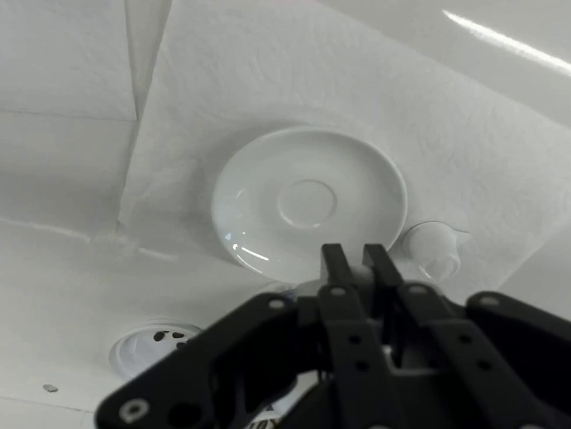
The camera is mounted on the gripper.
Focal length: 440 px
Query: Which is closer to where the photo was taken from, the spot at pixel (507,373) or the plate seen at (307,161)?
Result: The spot at pixel (507,373)
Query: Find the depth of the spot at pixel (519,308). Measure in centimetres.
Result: Approximately 11.9 cm
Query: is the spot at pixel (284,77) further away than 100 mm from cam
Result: Yes
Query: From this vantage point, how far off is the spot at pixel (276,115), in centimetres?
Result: Approximately 25.2 cm
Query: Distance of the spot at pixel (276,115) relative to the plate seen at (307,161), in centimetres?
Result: Approximately 3.3 cm
